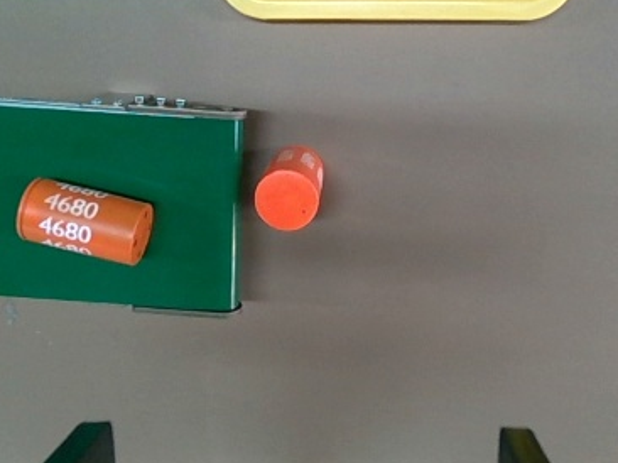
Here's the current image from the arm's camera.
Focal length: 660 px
width of the orange cylinder at (98, 223) in scene ... 0.046 m
the orange cylinder at (98, 223) depth value ... 0.458 m
the orange cylinder at (98, 223) tip-to-tip length ... 0.092 m
